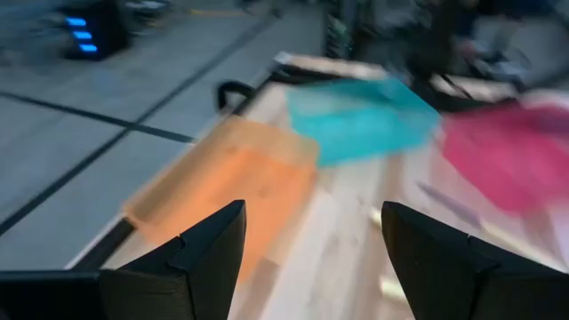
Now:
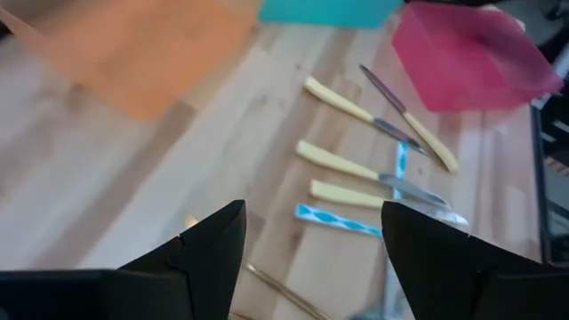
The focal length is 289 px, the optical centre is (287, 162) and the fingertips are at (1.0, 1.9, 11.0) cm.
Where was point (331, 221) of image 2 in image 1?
out of view
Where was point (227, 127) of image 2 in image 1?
[309, 277]
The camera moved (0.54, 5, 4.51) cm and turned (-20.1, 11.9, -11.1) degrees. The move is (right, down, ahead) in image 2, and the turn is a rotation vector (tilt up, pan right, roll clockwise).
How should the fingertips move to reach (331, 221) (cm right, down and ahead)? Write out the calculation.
Match in image 1: out of view, so can't triangulate
Depth by eye ≈ 31.8 cm
Right of the camera = (x - centre x) × depth / focal length = (331 - 287) × 31.8 / 289 = 4.8 cm
Down from the camera = (y - centre y) × depth / focal length = (221 - 162) × 31.8 / 289 = 6.5 cm
Offset = (right, down, depth) - fingertips = (4.8, 6.5, 31.8) - (1.0, 1.9, 11.0) = (3.8, 4.6, 20.8) cm
Would the fingertips close on that exact spot? no
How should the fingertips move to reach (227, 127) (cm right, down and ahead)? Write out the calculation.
Match in image 1: (309, 277)
Lens distortion: small
Corrected for the turn = (309, 277) rotated by (20.1, -11.9, 11.1) degrees = (237, 167)
Disparity in y = 167 - 127 = 40 px
Pixels from centre = 167 - 162 = 5 px
Depth = (focal length × move down - pixels from centre × move ahead) / disparity = (289 × 5 - 5 × 4.51) / 40 = (1445 - 22.55) / 40 = 1422.45 / 40 = 35.6 cm
Right of the camera = (x - centre x) × depth / focal length = (227 - 287) × 35.6 / 289 = -7.4 cm
Down from the camera = (y - centre y) × depth / focal length = (127 - 162) × 35.6 / 289 = -4.3 cm
Offset = (right, down, depth) - fingertips = (-7.4, -4.3, 35.6) - (1.0, 1.9, 11.0) = (-8.4, -6.2, 24.6) cm
Would the fingertips close on that exact spot? no
